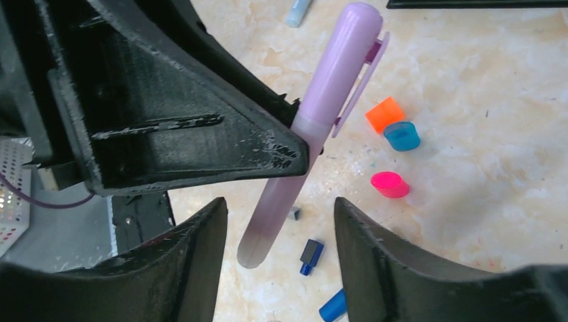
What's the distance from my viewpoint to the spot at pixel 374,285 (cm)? 7.8
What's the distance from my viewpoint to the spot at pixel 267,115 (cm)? 10.8
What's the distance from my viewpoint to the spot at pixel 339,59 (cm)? 9.8
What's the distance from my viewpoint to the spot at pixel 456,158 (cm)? 25.7
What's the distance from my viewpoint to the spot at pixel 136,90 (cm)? 11.5
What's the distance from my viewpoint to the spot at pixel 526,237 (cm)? 21.5
